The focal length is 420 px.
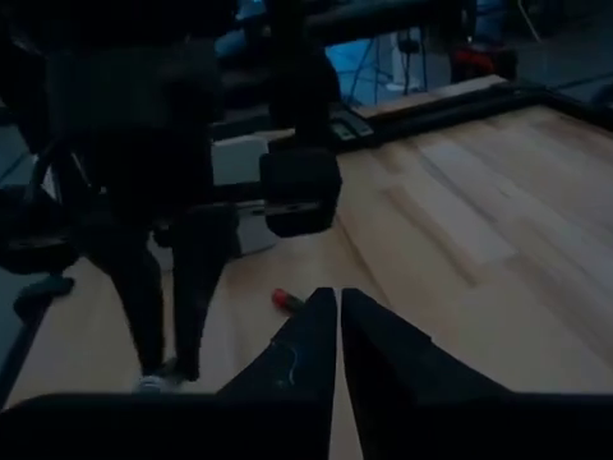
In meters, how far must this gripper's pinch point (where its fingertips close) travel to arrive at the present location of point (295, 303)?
0.256

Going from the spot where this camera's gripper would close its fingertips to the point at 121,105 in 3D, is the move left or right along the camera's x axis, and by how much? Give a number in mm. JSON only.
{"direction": "left", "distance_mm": 80}

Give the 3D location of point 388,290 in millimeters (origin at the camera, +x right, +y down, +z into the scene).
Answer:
(73, 54, 373)

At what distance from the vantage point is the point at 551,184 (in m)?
0.470

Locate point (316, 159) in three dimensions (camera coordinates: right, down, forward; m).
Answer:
(0.004, -0.034, 0.199)

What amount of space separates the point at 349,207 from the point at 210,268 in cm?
31.8

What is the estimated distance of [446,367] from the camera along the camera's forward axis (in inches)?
2.52

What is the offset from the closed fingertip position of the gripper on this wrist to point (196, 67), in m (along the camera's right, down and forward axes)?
(-0.054, -0.087, 0.062)

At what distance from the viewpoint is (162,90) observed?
0.534 feet

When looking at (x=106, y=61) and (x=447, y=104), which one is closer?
(x=106, y=61)

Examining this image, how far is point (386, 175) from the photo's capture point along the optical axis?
1.814 ft

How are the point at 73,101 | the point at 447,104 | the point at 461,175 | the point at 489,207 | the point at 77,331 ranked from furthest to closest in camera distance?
the point at 447,104, the point at 461,175, the point at 489,207, the point at 77,331, the point at 73,101

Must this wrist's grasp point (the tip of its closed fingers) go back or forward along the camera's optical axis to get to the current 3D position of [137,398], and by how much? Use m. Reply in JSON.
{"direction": "back", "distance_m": 0.075}

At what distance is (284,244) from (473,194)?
224mm

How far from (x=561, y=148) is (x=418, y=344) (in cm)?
56.3

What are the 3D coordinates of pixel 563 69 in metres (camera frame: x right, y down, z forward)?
(1.870, -1.165, 3.043)

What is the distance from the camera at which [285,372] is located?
0.202ft

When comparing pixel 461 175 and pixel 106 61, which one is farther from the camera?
pixel 461 175

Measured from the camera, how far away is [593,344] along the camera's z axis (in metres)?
0.294

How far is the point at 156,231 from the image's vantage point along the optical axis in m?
0.193

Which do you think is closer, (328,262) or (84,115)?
(84,115)

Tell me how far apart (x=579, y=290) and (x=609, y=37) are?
13.680 ft

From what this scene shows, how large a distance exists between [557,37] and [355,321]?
4.663 metres

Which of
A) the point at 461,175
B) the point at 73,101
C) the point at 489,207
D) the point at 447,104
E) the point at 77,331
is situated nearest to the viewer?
the point at 73,101

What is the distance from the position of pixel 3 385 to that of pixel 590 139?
2.303 ft

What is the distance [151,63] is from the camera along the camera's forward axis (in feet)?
0.528

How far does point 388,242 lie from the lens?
432 mm
